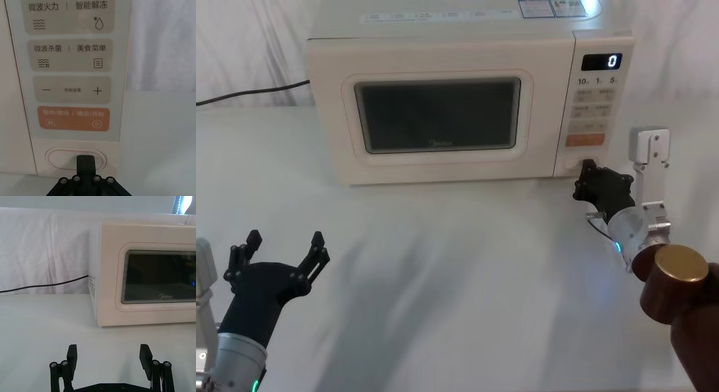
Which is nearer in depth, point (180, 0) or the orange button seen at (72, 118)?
the orange button seen at (72, 118)

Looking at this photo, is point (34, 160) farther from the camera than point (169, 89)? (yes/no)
no

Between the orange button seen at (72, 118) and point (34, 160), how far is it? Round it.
About 7 centimeters.

